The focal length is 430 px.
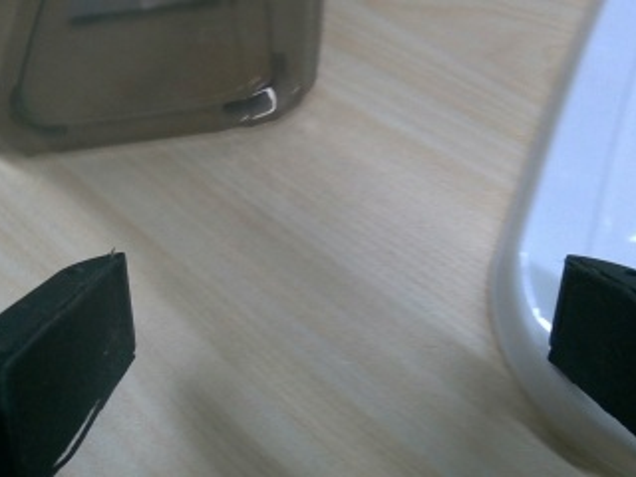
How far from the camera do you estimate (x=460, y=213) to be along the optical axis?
13.4 cm

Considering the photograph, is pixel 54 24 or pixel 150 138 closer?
pixel 150 138

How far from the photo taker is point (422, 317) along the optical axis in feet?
0.390

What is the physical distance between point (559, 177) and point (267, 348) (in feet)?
0.336

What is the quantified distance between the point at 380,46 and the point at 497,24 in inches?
1.93

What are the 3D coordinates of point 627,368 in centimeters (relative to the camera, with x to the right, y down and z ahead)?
(5.0, 2.1, 7.1)

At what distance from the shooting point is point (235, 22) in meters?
0.177

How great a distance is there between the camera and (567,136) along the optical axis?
14.3cm

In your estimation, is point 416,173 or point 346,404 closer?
point 346,404

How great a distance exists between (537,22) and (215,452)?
0.193 meters

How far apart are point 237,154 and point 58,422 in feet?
0.338

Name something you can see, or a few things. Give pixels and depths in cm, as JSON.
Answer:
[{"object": "bin", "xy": [128, 68], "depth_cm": 16.5}]

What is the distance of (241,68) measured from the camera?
6.46 inches

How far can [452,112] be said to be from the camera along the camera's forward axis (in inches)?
6.07

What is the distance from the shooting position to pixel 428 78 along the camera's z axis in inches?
6.38

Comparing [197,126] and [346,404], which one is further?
[197,126]

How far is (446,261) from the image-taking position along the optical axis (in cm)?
12.7

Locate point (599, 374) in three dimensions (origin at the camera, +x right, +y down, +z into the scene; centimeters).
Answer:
(4.9, 2.4, 7.7)
